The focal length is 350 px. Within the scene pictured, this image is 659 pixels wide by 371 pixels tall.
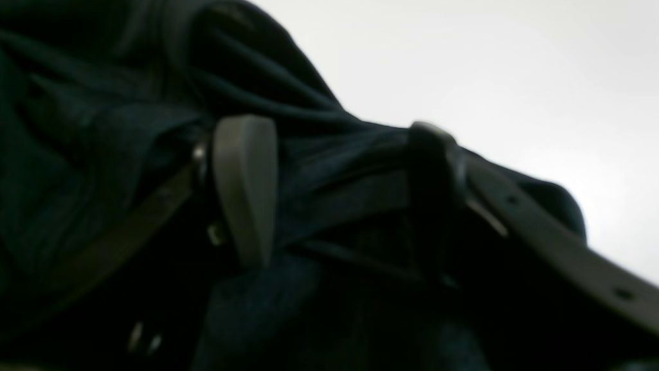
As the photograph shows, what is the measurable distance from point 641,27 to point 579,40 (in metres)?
0.027

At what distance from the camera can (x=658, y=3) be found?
0.137 meters

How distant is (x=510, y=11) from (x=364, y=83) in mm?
70

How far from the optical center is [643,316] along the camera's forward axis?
0.046 metres

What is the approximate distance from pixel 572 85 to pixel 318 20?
100mm

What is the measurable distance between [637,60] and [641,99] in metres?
0.017

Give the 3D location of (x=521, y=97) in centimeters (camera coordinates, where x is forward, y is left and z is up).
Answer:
(12.9, -7.2, 3.3)

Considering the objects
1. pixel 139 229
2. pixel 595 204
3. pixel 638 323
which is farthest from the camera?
pixel 595 204

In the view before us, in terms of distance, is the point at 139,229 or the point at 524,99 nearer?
the point at 139,229

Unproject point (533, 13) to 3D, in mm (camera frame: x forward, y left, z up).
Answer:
(137, -83, 70)

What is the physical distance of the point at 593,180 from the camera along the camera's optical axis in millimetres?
121

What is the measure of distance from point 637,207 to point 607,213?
0.44 inches

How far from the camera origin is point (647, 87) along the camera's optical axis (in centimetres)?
12.9

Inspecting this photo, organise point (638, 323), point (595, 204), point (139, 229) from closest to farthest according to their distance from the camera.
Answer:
1. point (638, 323)
2. point (139, 229)
3. point (595, 204)

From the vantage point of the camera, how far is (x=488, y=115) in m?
0.127

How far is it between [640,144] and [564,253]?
0.101 meters

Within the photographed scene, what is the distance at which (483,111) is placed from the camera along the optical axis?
12.7 centimetres

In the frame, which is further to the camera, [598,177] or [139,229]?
[598,177]

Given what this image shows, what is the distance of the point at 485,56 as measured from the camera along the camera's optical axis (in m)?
0.132

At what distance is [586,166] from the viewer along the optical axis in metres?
0.122

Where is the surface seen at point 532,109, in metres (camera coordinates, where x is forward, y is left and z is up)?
(0.128, -0.076, 0.028)

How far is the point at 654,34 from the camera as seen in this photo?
0.440ft

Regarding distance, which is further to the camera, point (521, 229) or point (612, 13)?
point (612, 13)
